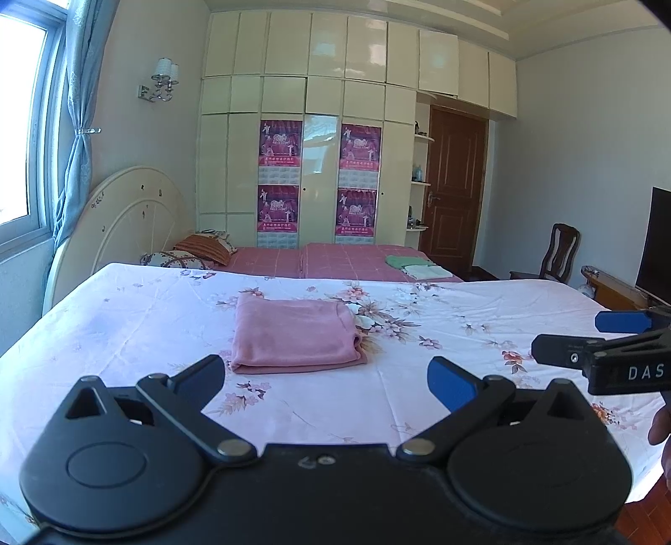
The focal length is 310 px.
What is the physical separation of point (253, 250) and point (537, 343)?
232.0cm

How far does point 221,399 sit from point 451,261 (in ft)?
12.439

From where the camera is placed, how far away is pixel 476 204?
11.634 ft

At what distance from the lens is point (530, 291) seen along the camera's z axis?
0.968 meters

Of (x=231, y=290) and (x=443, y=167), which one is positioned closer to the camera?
(x=231, y=290)

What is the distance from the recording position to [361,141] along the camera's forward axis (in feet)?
8.982

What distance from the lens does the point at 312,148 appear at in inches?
107.04

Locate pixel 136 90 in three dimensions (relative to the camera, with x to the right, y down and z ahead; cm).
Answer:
(-110.9, -113.2, 128.9)

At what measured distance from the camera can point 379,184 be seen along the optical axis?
9.581 feet

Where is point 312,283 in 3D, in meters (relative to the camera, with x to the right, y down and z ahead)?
(-0.048, -0.010, 0.960)

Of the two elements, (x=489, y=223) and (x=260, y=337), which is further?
(x=489, y=223)

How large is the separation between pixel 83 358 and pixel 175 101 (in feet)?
7.252

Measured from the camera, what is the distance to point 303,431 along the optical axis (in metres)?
0.404

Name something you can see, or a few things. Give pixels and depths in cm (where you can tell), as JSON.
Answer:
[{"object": "wardrobe", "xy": [319, 168], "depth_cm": 279.5}, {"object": "brown door", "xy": [455, 189], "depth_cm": 344.5}, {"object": "chair", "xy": [560, 254], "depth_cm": 234.1}, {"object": "dark screen", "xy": [659, 247]}, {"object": "white floral bedsheet", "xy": [126, 327], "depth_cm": 58.6}, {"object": "pink garment", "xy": [296, 336], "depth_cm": 59.9}]

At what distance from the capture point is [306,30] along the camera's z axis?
222.8cm

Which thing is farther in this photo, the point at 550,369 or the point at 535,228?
the point at 535,228

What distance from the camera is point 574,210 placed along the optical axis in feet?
7.061

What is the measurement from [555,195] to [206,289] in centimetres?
314.5
